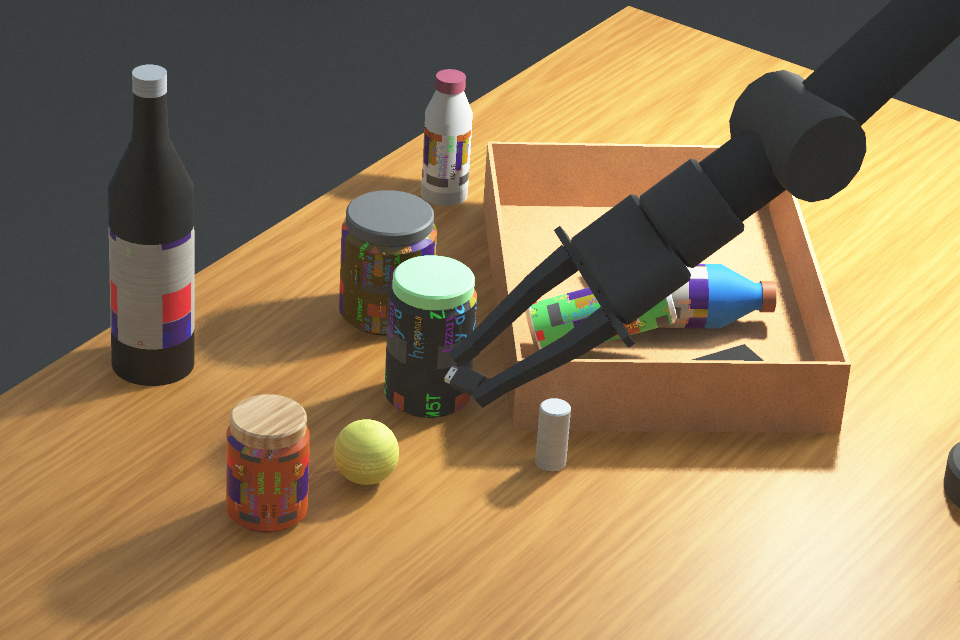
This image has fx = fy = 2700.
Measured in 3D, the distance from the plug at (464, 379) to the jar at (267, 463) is 0.29 meters.
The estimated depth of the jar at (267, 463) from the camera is 2.24 meters.
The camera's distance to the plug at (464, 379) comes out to 2.01 meters.
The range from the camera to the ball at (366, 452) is 2.31 meters.
